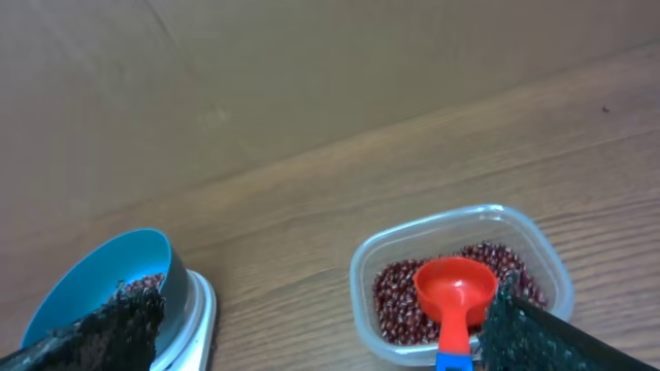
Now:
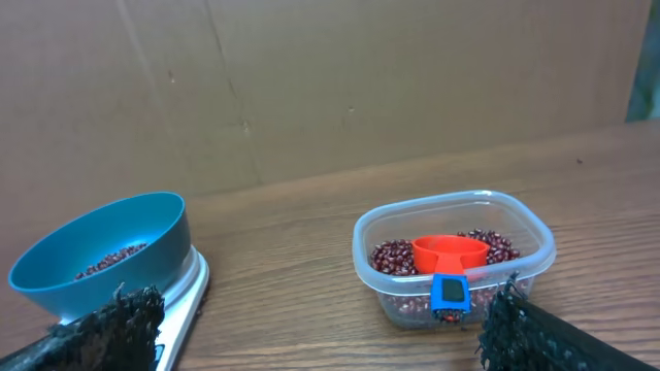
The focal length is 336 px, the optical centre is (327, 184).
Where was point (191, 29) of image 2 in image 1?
[126, 15]
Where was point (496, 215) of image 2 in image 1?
[507, 232]
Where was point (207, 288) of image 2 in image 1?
[217, 315]
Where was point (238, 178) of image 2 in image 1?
[228, 165]
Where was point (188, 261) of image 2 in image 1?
[190, 302]
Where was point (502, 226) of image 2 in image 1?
[514, 240]
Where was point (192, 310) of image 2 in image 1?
[206, 349]
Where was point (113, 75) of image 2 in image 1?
[59, 83]
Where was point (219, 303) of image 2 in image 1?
[231, 333]
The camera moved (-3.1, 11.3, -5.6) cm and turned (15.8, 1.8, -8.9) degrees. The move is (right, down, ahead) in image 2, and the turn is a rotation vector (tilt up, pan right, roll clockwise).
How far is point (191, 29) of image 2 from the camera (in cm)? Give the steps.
Same point in image 1: (126, 15)
Lens distortion: small
Corrected for the turn = (126, 15) rotated by (-15.8, -1.8, 8.9) degrees = (152, 91)
Parallax in y = 91 − 29 = 62 px
Pixels from centre = 91 − 184 = -93 px
Depth = (focal length × move down − pixels from centre × move ahead) ÷ parallax = (336 × 11.3 − (-93) × (-5.6)) ÷ 62 = (3796.8 − 520.8) ÷ 62 = 3276 ÷ 62 = 52.8 cm
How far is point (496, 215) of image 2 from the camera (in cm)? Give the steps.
Same point in image 1: (507, 232)
Lens distortion: small
Corrected for the turn = (507, 232) rotated by (-15.8, -1.8, 8.9) degrees = (492, 361)
Parallax in y = 361 − 215 = 146 px
Pixels from centre = 361 − 184 = 177 px
Depth = (focal length × move down − pixels from centre × move ahead) ÷ parallax = (336 × 11.3 − 177 × (-5.6)) ÷ 146 = (3796.8 − (-991.2)) ÷ 146 = 4788 ÷ 146 = 32.8 cm
